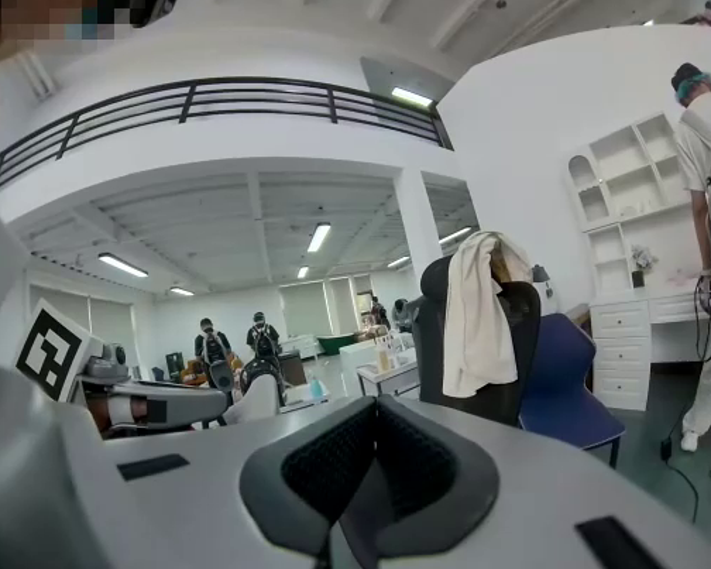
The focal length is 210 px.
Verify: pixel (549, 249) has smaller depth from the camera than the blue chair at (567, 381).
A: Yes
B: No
B

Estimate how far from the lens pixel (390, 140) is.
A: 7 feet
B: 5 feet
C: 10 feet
A

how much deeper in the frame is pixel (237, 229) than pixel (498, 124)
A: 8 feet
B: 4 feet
B

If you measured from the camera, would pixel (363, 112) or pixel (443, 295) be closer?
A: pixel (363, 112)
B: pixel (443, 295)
B

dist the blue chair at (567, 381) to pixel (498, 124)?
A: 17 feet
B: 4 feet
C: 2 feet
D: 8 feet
D

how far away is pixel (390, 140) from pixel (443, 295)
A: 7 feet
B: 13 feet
A

